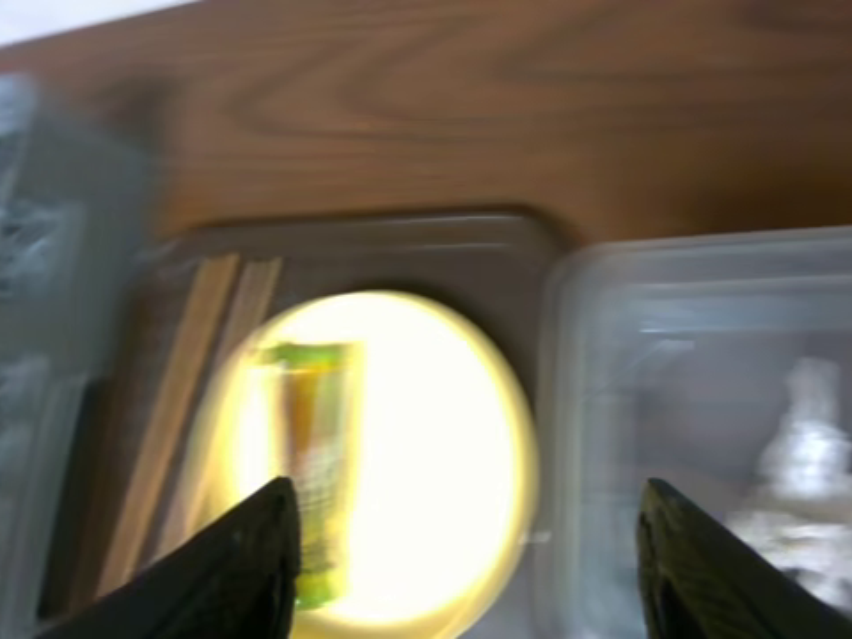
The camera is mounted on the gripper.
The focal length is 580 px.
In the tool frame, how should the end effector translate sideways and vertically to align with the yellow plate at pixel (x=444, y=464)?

Shift 1.0cm left and 12.1cm down.

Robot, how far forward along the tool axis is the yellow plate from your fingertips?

About 16.7cm along the axis.

